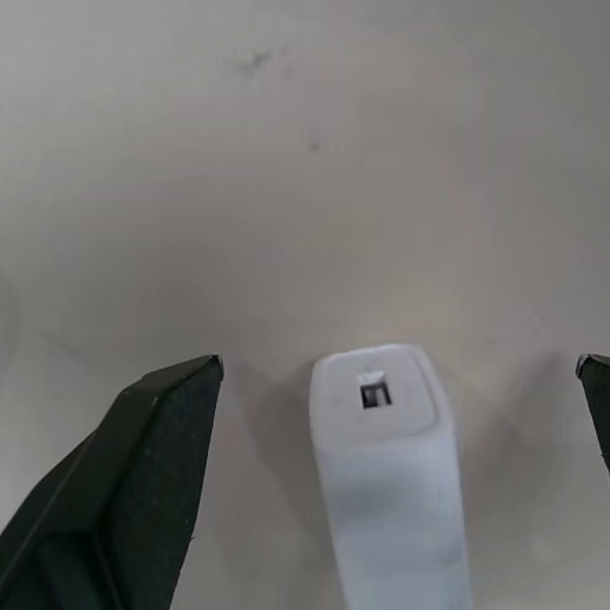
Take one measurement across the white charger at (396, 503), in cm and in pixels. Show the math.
Physical span: about 2.1 cm
Edges: (328, 510), (460, 497)
Span in the image = sqrt((460 - 328)^2 + (510 - 497)^2) = 133 px
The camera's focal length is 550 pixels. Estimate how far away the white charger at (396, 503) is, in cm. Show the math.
Distance = focal length * physical span / span in the image = 550 * 2.1 / 133 = 8.7 cm
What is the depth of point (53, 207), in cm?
10.1
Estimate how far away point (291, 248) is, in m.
0.104
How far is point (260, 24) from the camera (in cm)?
9.0
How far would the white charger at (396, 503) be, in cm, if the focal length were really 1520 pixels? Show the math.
Distance = focal length * physical span / span in the image = 1520 * 2.1 / 133 = 24.0 cm
